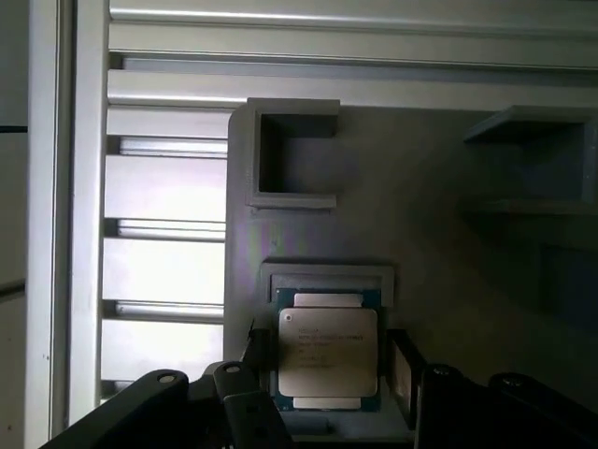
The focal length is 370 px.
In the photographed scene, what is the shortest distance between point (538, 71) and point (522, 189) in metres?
0.058

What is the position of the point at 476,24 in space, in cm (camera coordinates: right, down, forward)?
(8.3, -9.6, 17.2)

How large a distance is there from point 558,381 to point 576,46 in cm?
15.7

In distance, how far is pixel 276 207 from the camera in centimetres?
13.6

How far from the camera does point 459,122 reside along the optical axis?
169mm

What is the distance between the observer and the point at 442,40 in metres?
0.172

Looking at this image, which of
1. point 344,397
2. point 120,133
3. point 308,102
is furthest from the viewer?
point 120,133

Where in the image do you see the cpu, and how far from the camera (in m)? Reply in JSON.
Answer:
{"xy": [327, 351], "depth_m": 0.154}

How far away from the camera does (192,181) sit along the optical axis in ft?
0.576

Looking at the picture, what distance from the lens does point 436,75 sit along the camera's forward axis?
0.174 m

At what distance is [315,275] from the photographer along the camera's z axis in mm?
161

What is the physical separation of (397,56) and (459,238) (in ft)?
0.295

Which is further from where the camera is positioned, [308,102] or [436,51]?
[436,51]

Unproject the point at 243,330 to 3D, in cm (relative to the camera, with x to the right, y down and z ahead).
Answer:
(-2.6, 4.7, 16.9)

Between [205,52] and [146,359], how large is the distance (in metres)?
0.150

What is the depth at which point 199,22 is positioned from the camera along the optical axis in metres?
0.174

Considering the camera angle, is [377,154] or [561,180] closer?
[561,180]

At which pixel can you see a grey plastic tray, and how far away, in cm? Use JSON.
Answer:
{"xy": [420, 187], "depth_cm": 16.8}

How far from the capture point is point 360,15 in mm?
172
